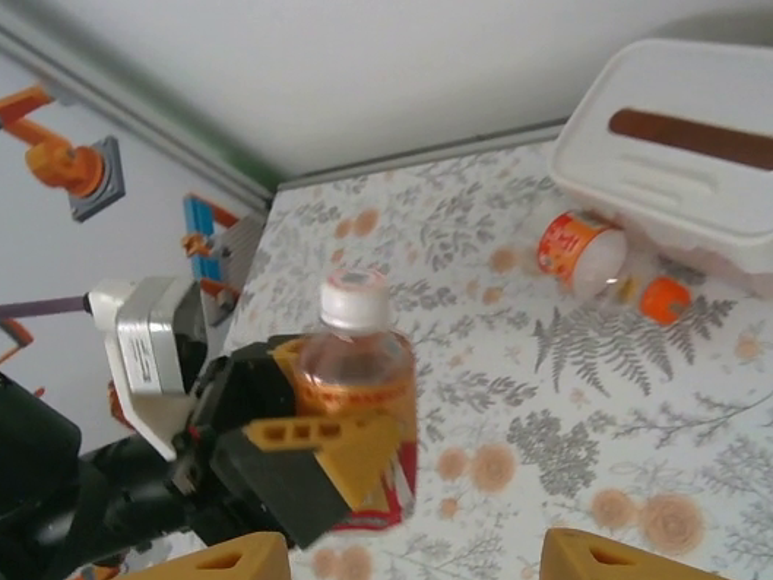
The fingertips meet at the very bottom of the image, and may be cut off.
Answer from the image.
What is the distance that the fingertips are from the orange cap at (664, 300)?
a: 55.5 cm b: 35.3 cm
=> b: 35.3 cm
From the wrist camera view, how far is the white tissue box at (703, 162) from the fingertips?
a: 36.1 cm b: 79.7 cm c: 53.7 cm
=> a: 36.1 cm
